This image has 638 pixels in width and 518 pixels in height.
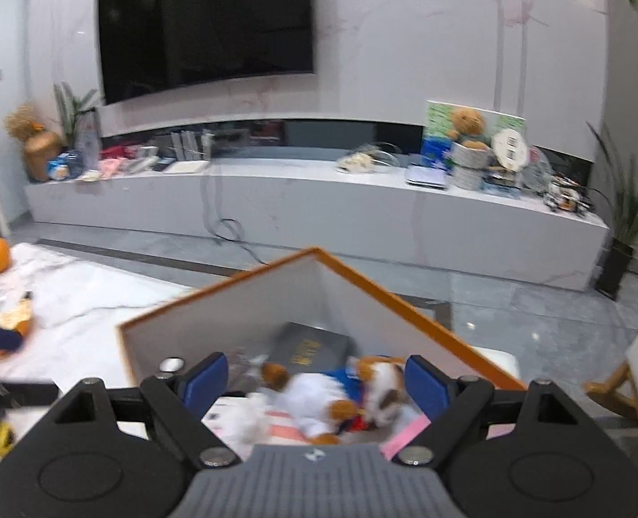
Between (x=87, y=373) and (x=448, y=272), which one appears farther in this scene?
(x=448, y=272)

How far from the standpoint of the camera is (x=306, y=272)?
348mm

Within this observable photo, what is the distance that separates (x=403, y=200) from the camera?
1155 millimetres

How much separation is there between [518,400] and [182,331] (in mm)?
277

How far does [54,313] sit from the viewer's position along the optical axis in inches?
16.93

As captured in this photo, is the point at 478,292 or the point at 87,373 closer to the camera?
the point at 87,373

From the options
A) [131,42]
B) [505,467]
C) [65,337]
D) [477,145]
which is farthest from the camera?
[131,42]

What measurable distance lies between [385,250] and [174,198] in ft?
3.151

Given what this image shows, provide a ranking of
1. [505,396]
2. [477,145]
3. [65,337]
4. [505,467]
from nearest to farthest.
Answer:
[505,467], [505,396], [65,337], [477,145]

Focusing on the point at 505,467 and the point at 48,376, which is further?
the point at 48,376

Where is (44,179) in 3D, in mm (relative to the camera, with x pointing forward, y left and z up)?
(1733, 1917, 595)

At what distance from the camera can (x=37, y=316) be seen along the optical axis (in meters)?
0.422

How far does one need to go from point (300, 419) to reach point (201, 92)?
1.586m

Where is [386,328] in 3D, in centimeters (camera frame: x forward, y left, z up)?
(29.0, -6.0, -6.1)

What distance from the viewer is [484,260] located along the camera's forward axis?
116.9 cm

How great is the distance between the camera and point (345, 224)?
1.269 m

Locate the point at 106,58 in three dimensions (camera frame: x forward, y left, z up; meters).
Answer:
(1.281, 1.115, 1.086)

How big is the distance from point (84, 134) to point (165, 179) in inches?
36.93

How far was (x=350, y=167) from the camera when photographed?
4.182ft

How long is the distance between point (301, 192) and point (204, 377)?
118.2 centimetres

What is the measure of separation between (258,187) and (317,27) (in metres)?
0.712

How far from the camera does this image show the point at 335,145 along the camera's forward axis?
1.446 m

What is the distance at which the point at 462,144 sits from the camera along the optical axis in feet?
3.595
